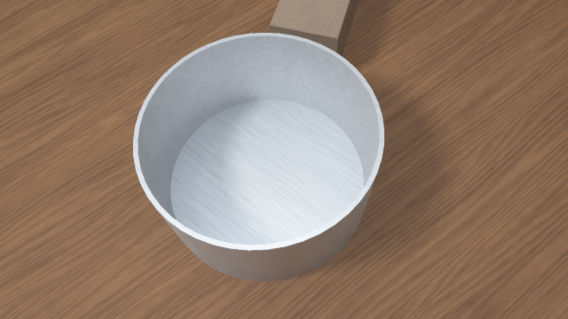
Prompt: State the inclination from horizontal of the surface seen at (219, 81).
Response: 88°

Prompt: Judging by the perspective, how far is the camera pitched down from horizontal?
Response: 62°

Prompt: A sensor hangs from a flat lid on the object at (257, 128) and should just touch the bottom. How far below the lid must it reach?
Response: 81 mm

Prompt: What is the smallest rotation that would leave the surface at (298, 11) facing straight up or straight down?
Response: 0°

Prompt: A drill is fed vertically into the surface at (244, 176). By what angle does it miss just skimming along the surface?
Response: 90°

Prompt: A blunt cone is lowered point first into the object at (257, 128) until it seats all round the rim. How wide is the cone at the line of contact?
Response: 164 mm

